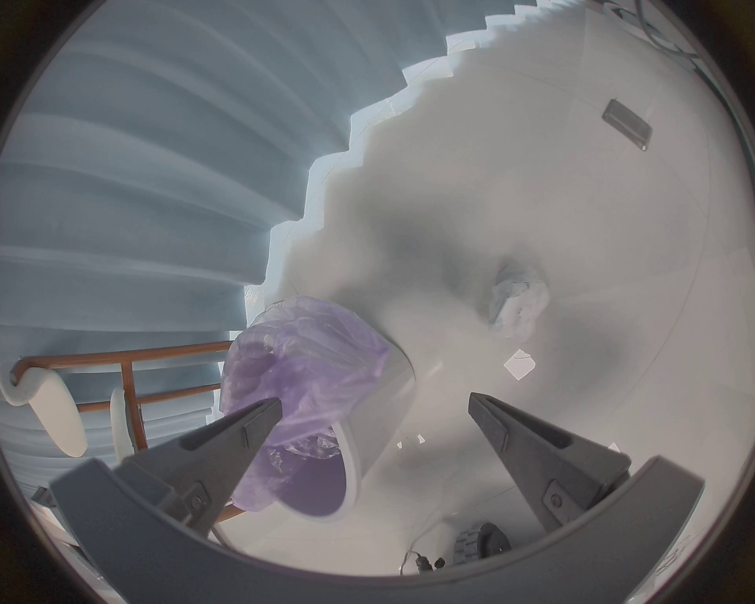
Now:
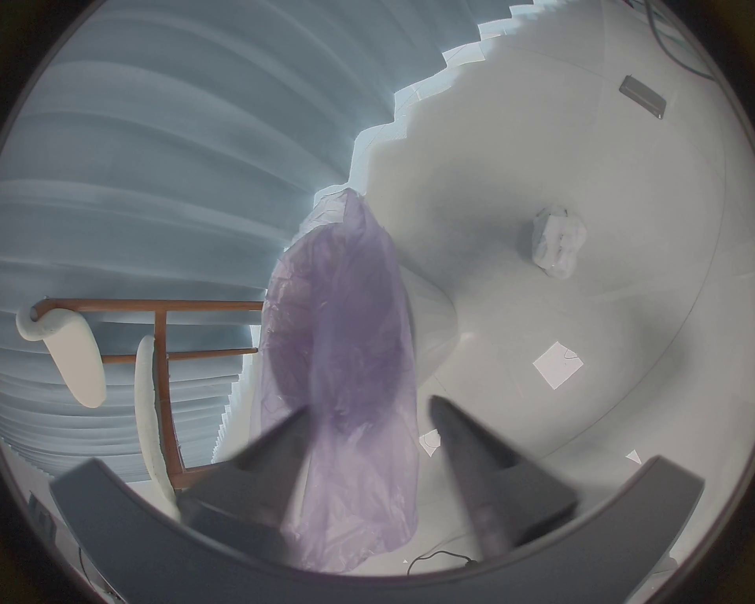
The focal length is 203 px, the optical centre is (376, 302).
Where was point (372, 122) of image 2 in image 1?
[326, 150]
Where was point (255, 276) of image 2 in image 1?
[214, 319]
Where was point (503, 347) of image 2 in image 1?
[460, 402]
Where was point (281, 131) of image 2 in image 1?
[224, 175]
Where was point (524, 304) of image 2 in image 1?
[480, 363]
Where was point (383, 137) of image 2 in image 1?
[340, 167]
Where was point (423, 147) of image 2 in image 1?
[381, 183]
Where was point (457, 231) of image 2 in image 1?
[414, 284]
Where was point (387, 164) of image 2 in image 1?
[344, 200]
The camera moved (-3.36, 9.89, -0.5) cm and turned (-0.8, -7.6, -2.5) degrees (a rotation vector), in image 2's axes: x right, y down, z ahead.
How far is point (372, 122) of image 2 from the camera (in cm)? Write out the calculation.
Same point in image 1: (326, 150)
Lens distortion: too large to triangulate
Depth by eye ≈ 43.8 cm
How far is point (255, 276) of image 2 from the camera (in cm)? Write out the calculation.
Same point in image 1: (214, 319)
Lens distortion: too large to triangulate
Depth by eye ≈ 53.3 cm
